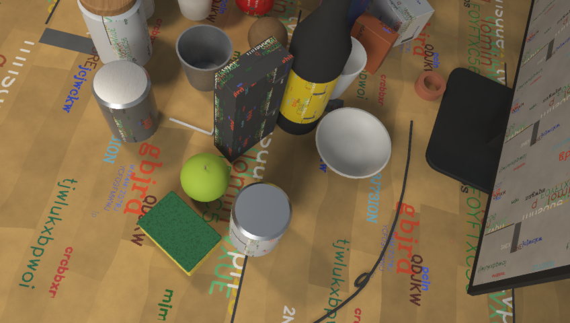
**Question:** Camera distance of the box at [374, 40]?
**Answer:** 69.2 cm.

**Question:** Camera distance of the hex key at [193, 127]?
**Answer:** 66.0 cm.

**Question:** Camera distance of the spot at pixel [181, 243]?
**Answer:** 55.6 cm.

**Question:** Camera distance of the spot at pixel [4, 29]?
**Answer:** 68.1 cm.

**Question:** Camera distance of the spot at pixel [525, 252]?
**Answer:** 46.7 cm.

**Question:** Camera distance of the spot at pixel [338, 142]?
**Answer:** 68.8 cm.

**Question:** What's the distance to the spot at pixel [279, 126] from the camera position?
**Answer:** 68.4 cm.

